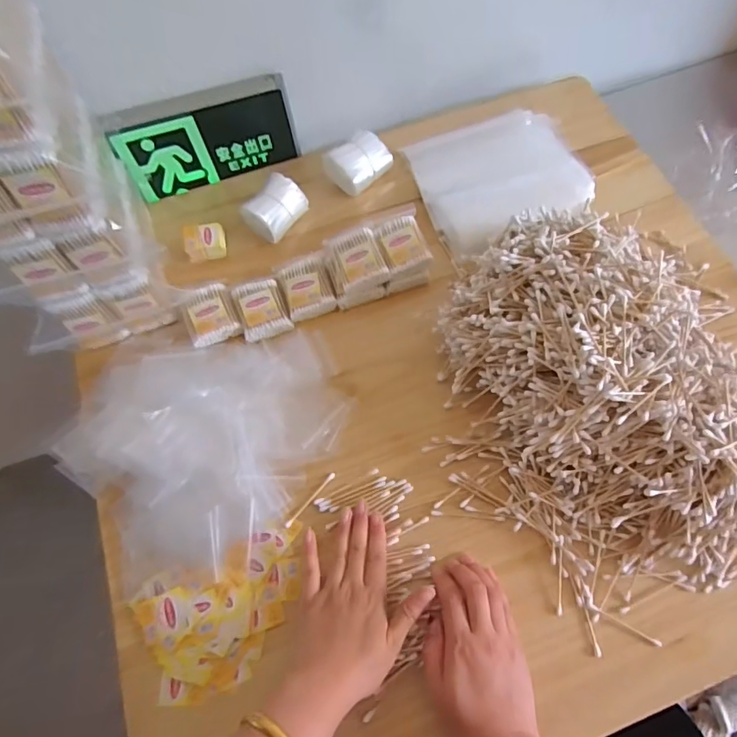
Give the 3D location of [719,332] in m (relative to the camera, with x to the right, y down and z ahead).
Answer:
(0.418, -0.043, 0.580)

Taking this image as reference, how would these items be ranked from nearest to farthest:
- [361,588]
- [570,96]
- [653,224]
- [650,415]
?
[650,415] → [361,588] → [653,224] → [570,96]

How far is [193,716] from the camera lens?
0.446 meters

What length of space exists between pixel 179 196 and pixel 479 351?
1.598ft

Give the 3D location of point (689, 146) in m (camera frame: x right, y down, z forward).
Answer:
(0.517, -0.352, 0.819)

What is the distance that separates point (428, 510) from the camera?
19.86 inches

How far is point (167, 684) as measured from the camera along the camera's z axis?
0.460m

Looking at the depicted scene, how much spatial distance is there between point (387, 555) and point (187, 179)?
0.562 m

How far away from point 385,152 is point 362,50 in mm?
122

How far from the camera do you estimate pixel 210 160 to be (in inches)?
28.97

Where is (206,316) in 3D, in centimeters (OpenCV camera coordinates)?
(-18.2, -5.6, 62.8)

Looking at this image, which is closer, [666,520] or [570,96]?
[666,520]

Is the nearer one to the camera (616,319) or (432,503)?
(616,319)

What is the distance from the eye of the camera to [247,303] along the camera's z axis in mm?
632

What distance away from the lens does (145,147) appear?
698mm

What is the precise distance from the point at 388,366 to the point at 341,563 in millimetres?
219

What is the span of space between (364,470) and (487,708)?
0.808ft

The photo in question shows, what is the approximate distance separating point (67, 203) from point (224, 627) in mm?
404

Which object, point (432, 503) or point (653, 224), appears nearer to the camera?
point (432, 503)

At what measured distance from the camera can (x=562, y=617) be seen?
433 millimetres

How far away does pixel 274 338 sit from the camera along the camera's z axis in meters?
0.622

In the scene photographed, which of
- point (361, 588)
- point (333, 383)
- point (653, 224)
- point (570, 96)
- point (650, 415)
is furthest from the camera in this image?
point (570, 96)

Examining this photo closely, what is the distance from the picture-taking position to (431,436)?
536 mm
